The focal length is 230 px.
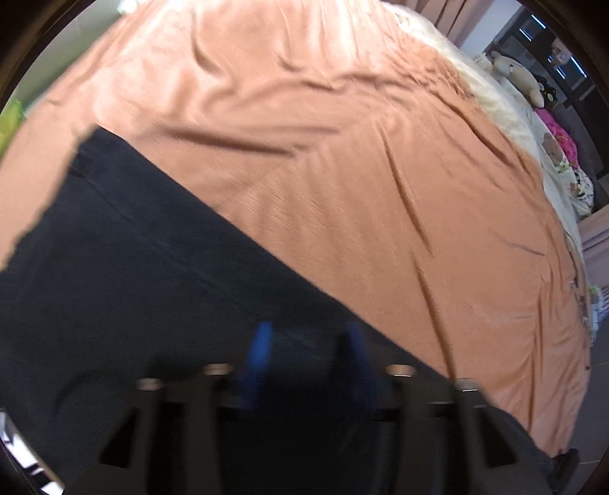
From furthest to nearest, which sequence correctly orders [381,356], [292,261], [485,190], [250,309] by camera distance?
[485,190]
[292,261]
[250,309]
[381,356]

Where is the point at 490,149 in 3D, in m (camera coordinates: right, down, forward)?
(0.376, -0.232, 0.324)

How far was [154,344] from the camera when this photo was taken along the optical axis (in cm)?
10.3

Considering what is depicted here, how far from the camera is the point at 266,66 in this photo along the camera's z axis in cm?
22.6

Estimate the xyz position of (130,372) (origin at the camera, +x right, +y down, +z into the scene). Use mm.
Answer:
(-97, 61, 92)

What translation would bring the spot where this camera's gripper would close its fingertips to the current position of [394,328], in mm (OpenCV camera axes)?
(66, 14, 30)

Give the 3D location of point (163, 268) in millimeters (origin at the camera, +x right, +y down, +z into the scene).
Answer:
(-81, 3, 117)

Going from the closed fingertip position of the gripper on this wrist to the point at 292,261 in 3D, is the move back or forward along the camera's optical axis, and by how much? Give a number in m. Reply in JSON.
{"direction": "forward", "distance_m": 0.028}

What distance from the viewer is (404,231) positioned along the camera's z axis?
0.20 metres

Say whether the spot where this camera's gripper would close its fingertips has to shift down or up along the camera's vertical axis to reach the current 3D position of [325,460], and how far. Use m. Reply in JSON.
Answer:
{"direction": "down", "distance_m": 0.083}

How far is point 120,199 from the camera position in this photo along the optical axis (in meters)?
0.12

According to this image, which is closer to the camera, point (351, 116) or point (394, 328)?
point (394, 328)

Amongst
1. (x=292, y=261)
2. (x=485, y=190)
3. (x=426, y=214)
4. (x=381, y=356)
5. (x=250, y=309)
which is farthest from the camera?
(x=485, y=190)

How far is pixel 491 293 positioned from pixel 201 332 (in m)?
0.28

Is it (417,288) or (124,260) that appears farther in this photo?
(417,288)

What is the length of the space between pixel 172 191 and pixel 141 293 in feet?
0.22

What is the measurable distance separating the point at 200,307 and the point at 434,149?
0.33 m

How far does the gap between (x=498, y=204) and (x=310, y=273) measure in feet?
1.09

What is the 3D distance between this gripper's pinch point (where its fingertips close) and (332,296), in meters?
0.04

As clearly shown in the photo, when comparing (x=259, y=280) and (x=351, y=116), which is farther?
(x=351, y=116)

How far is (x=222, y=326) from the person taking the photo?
0.386ft

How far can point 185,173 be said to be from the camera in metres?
0.16

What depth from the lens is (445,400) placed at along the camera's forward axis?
0.06m

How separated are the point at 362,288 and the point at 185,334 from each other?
0.12m

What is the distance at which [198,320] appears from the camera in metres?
0.12

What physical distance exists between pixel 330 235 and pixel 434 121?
0.971ft

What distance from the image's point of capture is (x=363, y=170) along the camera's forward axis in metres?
0.21
